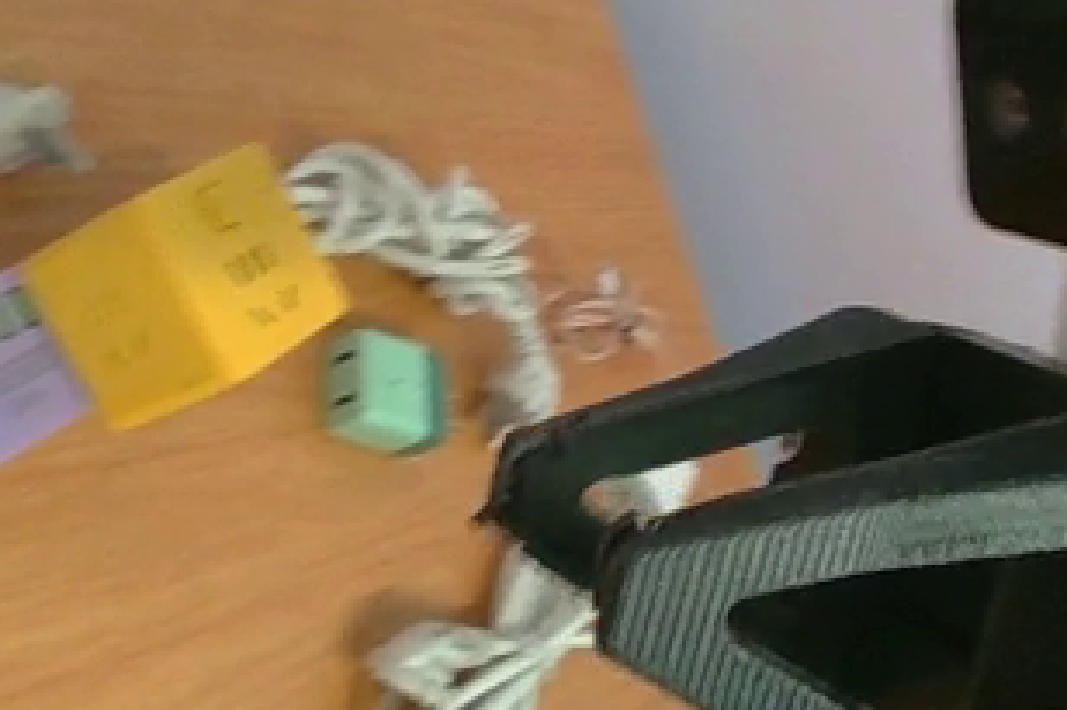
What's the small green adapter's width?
2.0 inches.

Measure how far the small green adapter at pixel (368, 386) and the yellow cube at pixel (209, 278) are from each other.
5.7 inches.

